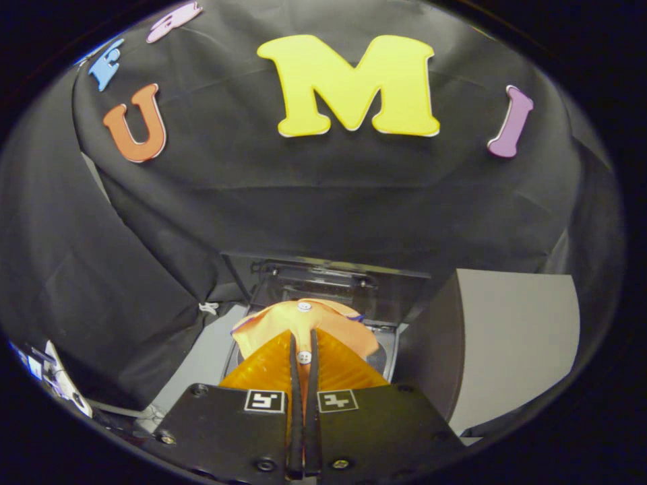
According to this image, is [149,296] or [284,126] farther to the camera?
[149,296]

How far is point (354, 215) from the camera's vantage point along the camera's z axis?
61.8cm

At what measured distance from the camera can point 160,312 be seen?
90.2 cm

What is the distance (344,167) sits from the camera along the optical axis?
0.501 metres

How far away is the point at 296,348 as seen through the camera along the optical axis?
12.1cm

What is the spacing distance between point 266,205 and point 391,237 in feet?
1.314

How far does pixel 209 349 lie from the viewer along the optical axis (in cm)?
108.4

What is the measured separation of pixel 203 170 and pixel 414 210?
2.036 feet

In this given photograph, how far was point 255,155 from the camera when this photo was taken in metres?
0.484

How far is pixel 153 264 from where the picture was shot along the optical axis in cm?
80.2

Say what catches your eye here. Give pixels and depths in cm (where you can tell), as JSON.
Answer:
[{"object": "washing machine", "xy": [334, 283], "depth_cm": 34.5}, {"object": "orange buttoned garment", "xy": [300, 324], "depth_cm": 14.3}, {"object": "big grey block", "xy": [515, 336]}, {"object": "pale grey worktop", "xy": [199, 363], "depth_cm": 99.9}]

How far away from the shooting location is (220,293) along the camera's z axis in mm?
1180

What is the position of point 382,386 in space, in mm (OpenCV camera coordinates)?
(25, 66, 66)

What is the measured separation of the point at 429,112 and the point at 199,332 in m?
1.693

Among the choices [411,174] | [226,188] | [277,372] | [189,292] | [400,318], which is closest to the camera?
[277,372]

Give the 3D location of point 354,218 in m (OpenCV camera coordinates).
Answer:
(0.090, -0.080, 0.627)

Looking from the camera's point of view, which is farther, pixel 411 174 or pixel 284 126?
pixel 411 174

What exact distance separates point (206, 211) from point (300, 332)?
0.667 metres
